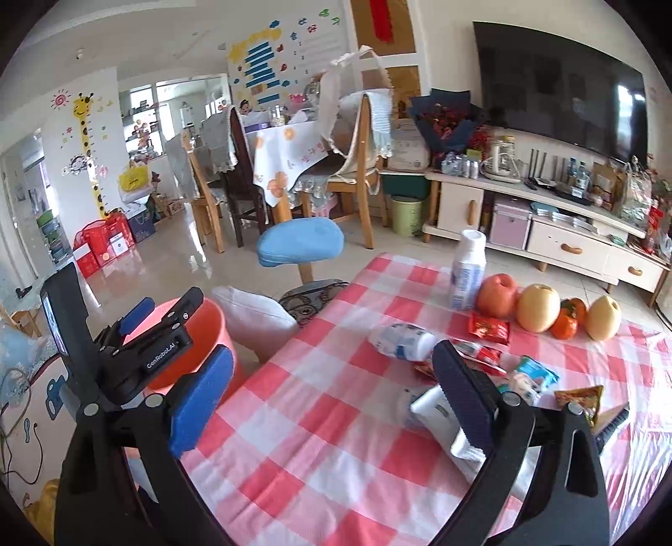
<question>Distance between the surface at (216, 417) and the surface at (330, 106) please
[A] 0.75 metres [B] 1.29 metres</question>
<answer>B</answer>
<question>Guess how far the surface at (374, 474) is from the lens.
[A] 0.07 metres [B] 0.10 metres [C] 0.21 metres [D] 0.14 metres</question>
<answer>C</answer>
<question>What depth does the camera see the surface at (525, 147) at?
[A] 1.06 metres [B] 1.86 metres [C] 0.61 metres [D] 0.35 metres</question>
<answer>A</answer>
<question>Determine whether the surface at (237, 88) or the surface at (330, 106) is closer to the camera.
[A] the surface at (330, 106) [B] the surface at (237, 88)</question>
<answer>A</answer>
<question>the camera and the surface at (216, 417) less than 0.13 metres apart?
[A] No [B] Yes</question>
<answer>A</answer>
<question>Quick one: depth of the surface at (276, 270)?
[A] 0.63 metres [B] 1.48 metres [C] 2.26 metres [D] 0.96 metres</question>
<answer>B</answer>
